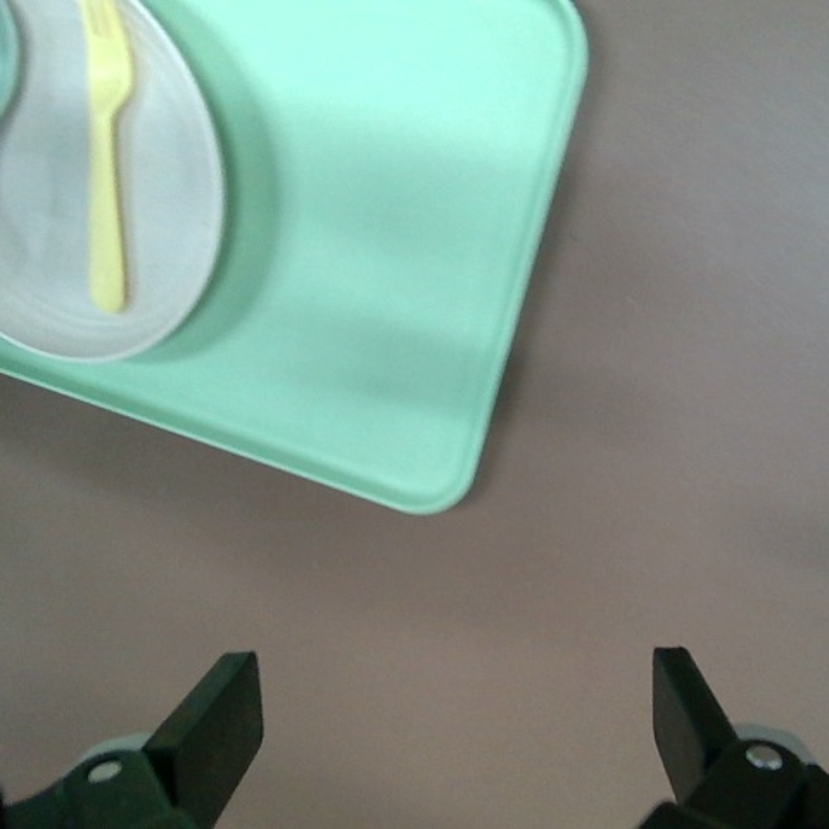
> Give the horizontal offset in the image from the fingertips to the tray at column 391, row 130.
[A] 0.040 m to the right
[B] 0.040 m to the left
B
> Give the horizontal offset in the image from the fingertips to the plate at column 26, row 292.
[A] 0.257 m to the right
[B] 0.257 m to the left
B
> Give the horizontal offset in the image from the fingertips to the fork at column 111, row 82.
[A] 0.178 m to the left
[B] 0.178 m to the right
A
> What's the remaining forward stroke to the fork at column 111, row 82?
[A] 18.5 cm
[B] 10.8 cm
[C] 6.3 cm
A
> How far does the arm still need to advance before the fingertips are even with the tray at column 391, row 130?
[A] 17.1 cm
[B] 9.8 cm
A
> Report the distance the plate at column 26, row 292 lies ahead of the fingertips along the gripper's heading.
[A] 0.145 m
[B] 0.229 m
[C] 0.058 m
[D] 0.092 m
B
